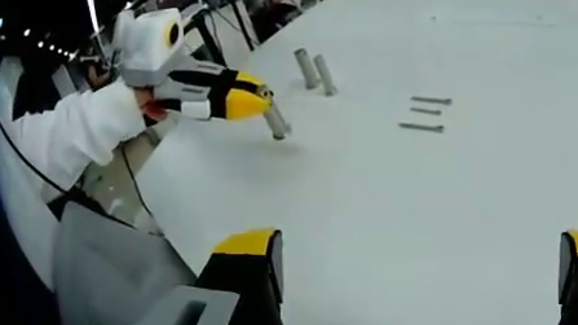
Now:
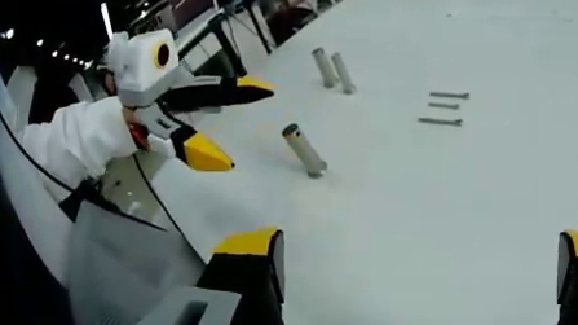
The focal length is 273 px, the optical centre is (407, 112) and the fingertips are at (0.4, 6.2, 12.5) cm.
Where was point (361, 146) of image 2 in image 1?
[345, 150]
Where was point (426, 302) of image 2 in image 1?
[415, 307]
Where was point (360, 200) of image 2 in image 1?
[346, 204]
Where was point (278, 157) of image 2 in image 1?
[265, 158]
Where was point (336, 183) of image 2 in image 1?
[323, 186]
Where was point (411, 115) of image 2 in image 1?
[394, 120]
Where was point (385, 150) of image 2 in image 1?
[369, 155]
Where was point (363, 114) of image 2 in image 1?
[346, 117]
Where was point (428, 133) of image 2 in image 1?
[411, 138]
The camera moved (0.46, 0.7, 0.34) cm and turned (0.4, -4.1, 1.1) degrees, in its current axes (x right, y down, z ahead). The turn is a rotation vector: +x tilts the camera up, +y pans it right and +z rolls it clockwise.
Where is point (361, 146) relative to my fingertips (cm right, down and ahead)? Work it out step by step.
Match in image 1: (345, 150)
Lens distortion: small
Without the rotation = (345, 150) rotated by (-0.4, 4.1, -1.1) degrees = (366, 152)
Disparity in y = 152 - 146 = 6 px, too small to triangulate
Depth by eye ≈ 30.8 cm
Right of the camera = (x - centre x) · depth / focal length = (361 - 407) · 30.8 / 273 = -5.2 cm
Down from the camera = (y - centre y) · depth / focal length = (146 - 112) · 30.8 / 273 = 3.8 cm
Offset = (right, down, depth) - fingertips = (-5.2, 3.8, 30.8) - (0.4, 6.2, 12.5) = (-5.6, -2.4, 18.3) cm
Between the fingers? no
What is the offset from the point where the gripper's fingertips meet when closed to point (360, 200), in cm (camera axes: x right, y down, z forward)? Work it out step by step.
Match in image 1: (346, 204)
Lens distortion: small
Without the rotation = (346, 204) rotated by (-0.4, 4.1, -1.1) degrees = (368, 206)
Disparity in x = 368 - 360 = 8 px, too small to triangulate
Depth by eye ≈ 25.0 cm
Right of the camera ≈ -4.6 cm
Down from the camera ≈ 8.4 cm
Offset = (right, down, depth) - fingertips = (-4.6, 8.4, 25.0) - (0.4, 6.2, 12.5) = (-5.0, 2.2, 12.5) cm
Between the fingers? no
